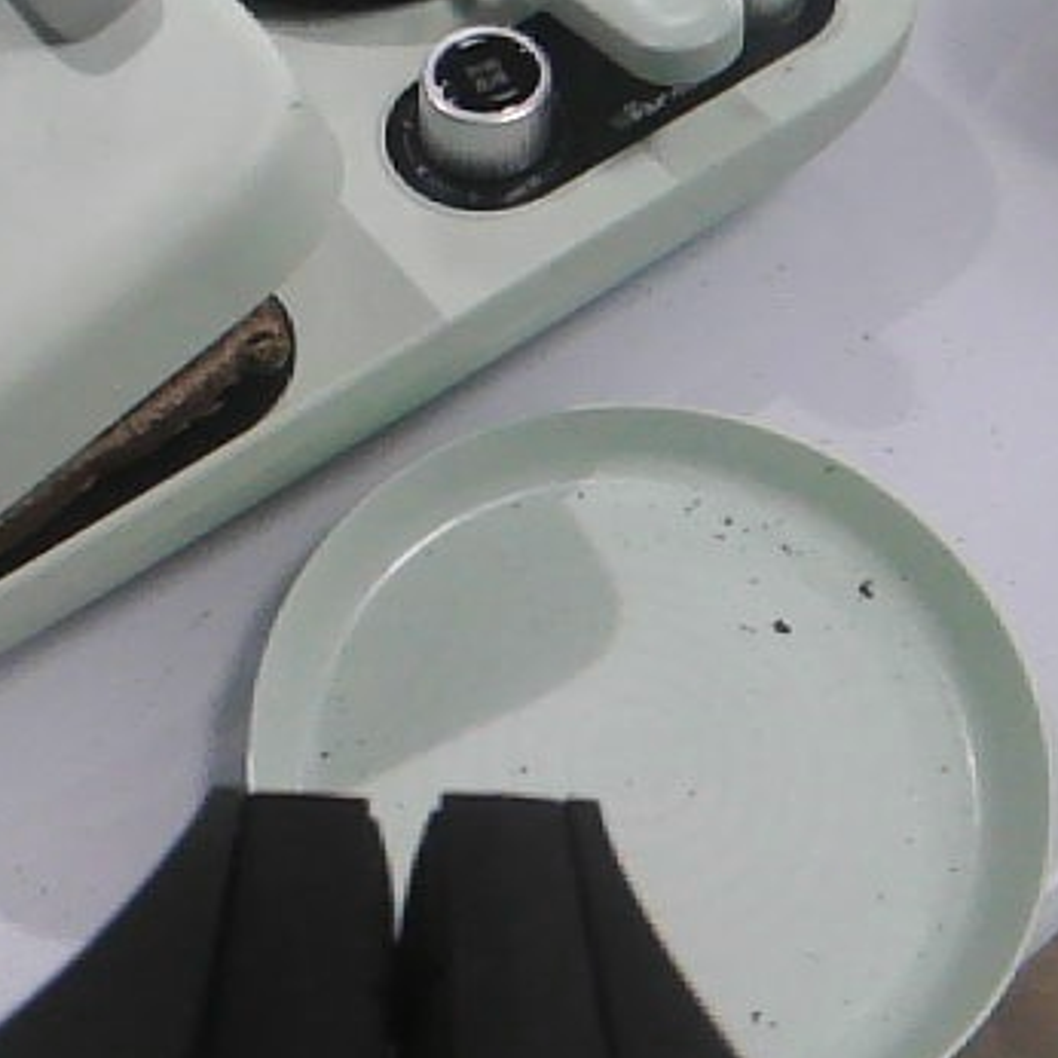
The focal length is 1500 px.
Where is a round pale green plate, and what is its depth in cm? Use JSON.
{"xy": [665, 616], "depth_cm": 38.4}
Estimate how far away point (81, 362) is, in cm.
29.5
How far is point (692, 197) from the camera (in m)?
0.389
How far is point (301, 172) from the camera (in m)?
0.296
